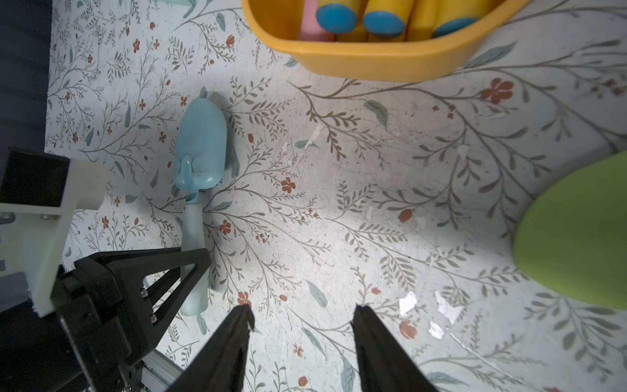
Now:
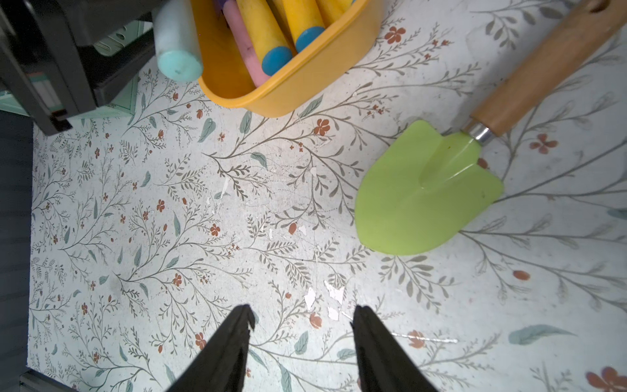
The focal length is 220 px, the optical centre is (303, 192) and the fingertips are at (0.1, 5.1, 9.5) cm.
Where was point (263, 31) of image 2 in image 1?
out of view
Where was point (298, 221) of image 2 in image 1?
[417, 209]
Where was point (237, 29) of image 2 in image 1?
out of view
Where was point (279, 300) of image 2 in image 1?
[361, 291]
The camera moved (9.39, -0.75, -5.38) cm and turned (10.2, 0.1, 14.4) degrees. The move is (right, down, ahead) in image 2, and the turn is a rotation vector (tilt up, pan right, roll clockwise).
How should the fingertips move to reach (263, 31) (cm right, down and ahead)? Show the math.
Same point in image 1: out of view, so can't triangulate
Depth by eye ≈ 17.0 cm
Right of the camera ≈ -3.1 cm
Down from the camera ≈ -11.5 cm
From the fingertips = (right, down, depth) − fingertips = (-3.1, -11.5, 17.0) − (0.1, 5.1, 9.5) = (-3.2, -16.6, 7.5) cm
If I closed now, would that point be between the fingertips? no
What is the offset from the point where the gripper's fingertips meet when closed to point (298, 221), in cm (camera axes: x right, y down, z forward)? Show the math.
Same point in image 1: (417, 209)
Lens distortion: small
Without the rotation = (417, 209) rotated by (-10.2, -0.1, -14.4) degrees = (424, 219)
Parallax in x = 424 − 298 = 126 px
Pixels from centre = 424 − 303 = 121 px
Depth = (focal length × move right − pixels from centre × move ahead) ÷ parallax = (220 × 9.39 − 121 × (-5.38)) ÷ 126 = (2065.8 − (-650.98)) ÷ 126 = 2716.78 ÷ 126 = 21.6 cm
Right of the camera = (x − centre x) × depth ÷ focal length = (298 − 303) × 21.6 ÷ 220 = -0.5 cm
Down from the camera = (y − centre y) × depth ÷ focal length = (221 − 192) × 21.6 ÷ 220 = 2.8 cm
From the fingertips = (right, down, depth) − fingertips = (-0.5, 2.8, 21.6) − (0.1, 5.1, 9.5) = (-0.6, -2.3, 12.1) cm
If I closed now, would that point be between the fingertips? no
